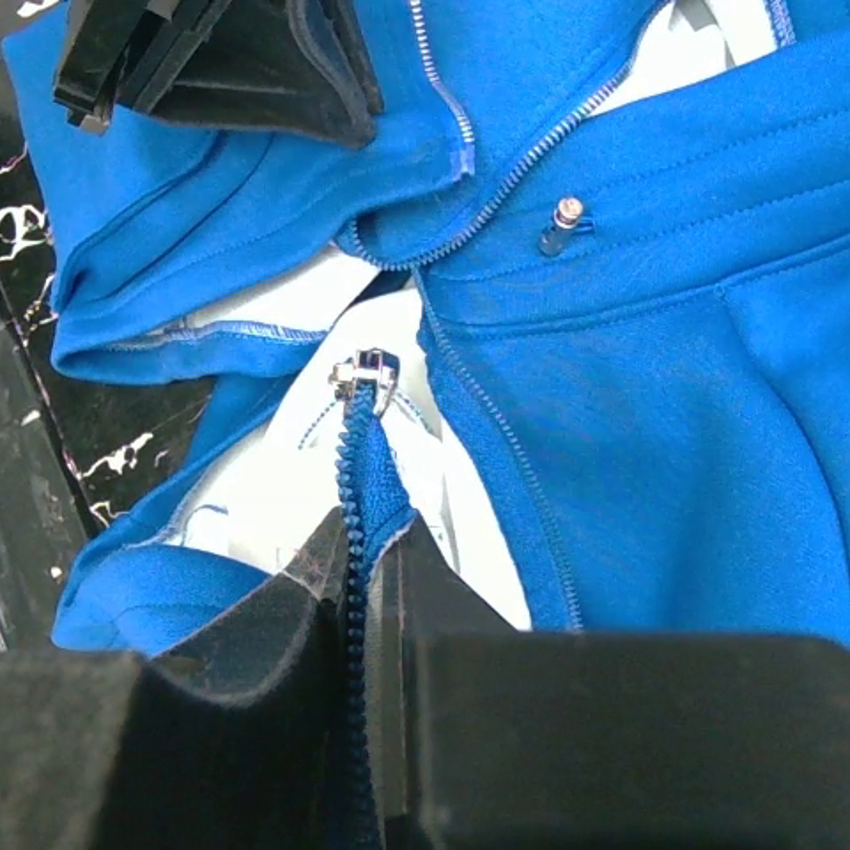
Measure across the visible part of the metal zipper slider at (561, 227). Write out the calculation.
Real size ≈ 2.3 cm
Edges: (546, 256), (577, 198)
Apparent size = √((577 − 546)² + (256 − 198)²) = 66 px
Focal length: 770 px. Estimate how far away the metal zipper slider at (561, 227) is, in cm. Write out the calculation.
Distance from the camera = focal length × real size ÷ apparent size = 770 × 2.3 ÷ 66 = 26.8 cm
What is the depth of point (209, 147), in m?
0.282
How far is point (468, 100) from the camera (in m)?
0.271
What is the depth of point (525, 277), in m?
0.275
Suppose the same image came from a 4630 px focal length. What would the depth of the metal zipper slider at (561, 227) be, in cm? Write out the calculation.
Distance from the camera = focal length × real size ÷ apparent size = 4630 × 2.3 ÷ 66 = 161.3 cm
